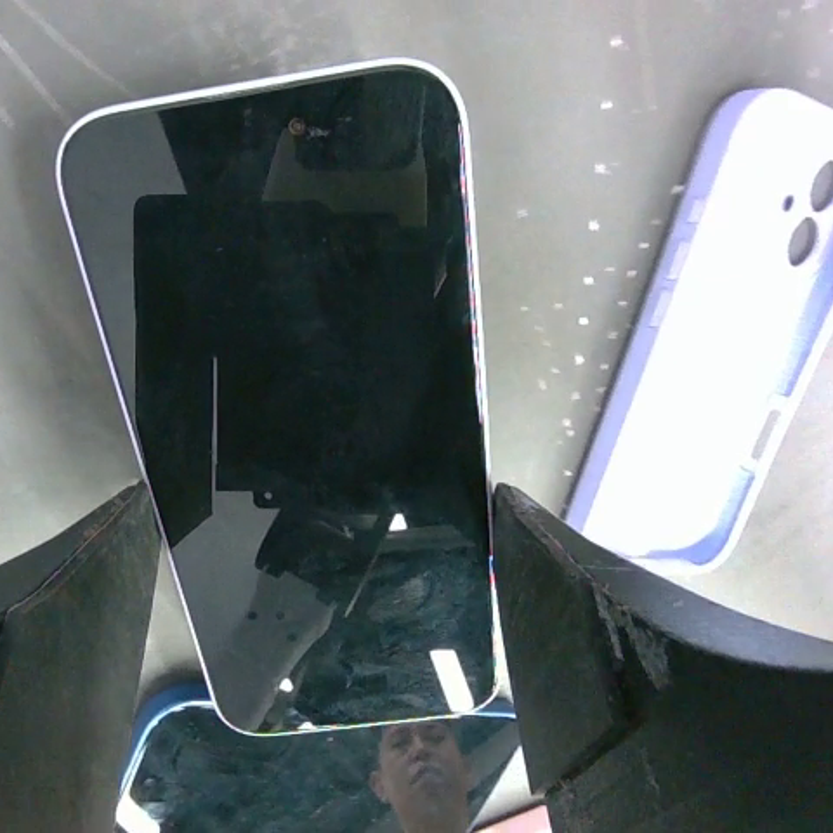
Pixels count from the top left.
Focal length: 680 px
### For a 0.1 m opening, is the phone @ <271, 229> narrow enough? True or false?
True

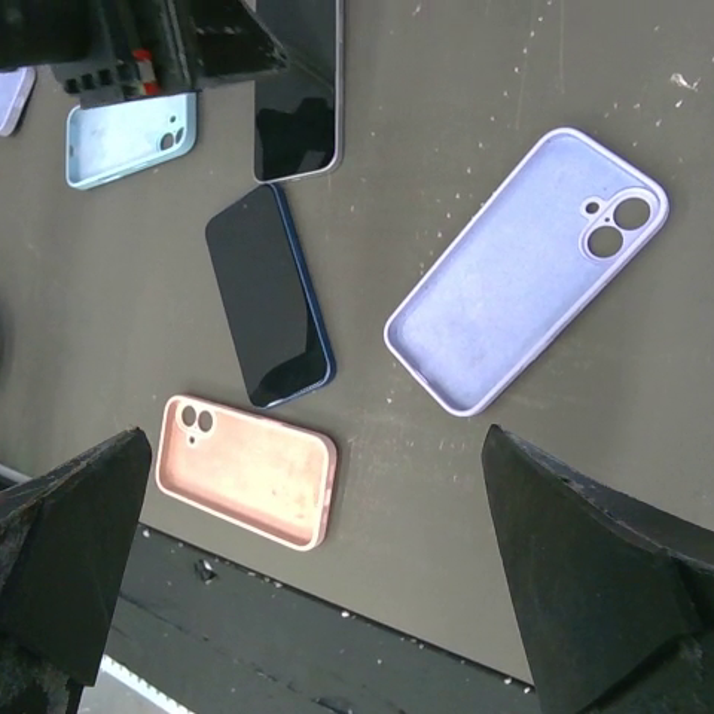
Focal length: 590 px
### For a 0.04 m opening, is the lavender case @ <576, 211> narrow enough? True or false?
False

